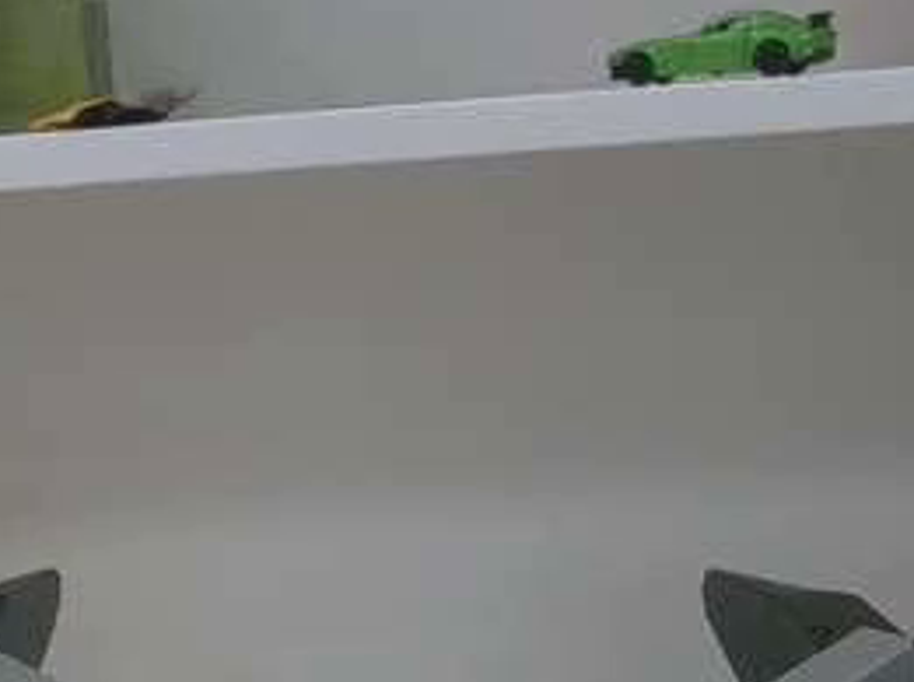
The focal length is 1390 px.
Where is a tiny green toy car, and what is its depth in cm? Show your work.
Pixel: (726, 50)
Edges: (610, 55), (833, 38)
Apparent size = sqrt((833 - 610)^2 + (55 - 38)^2) = 224 px
Physical size ≈ 8.0 cm
Distance = focal length * physical size / apparent size = 1390 * 8.0 / 224 = 49.6 cm
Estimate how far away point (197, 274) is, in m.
0.704
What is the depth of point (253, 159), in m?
0.457
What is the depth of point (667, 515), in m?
0.715
